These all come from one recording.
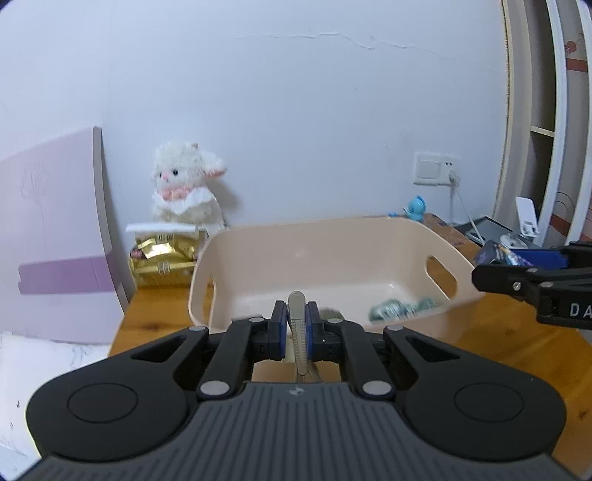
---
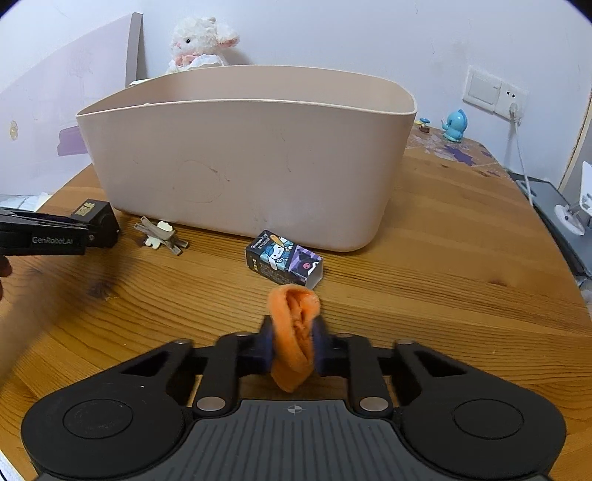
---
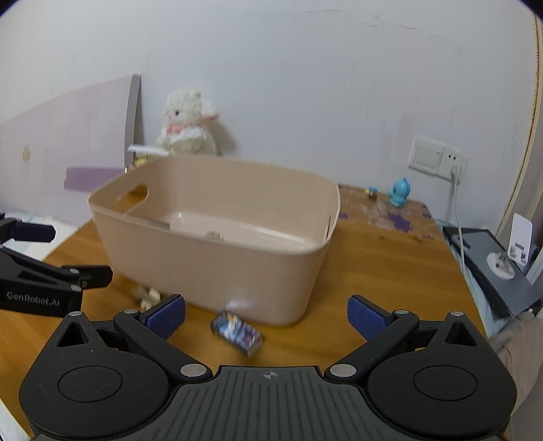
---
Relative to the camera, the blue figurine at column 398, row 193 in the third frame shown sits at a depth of fifty-five centimetres.
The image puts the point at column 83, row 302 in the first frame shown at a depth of fifty-three centimetres.
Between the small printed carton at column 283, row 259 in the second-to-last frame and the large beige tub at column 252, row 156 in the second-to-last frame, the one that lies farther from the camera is the small printed carton.
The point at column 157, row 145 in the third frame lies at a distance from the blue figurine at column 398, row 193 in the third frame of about sixty-one centimetres.
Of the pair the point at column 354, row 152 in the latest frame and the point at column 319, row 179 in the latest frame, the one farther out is the point at column 354, row 152 in the latest frame.
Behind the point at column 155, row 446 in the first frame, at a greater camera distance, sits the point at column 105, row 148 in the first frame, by forty-seven centimetres.
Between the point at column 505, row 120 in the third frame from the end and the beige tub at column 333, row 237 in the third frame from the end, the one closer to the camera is the beige tub at column 333, row 237 in the third frame from the end.
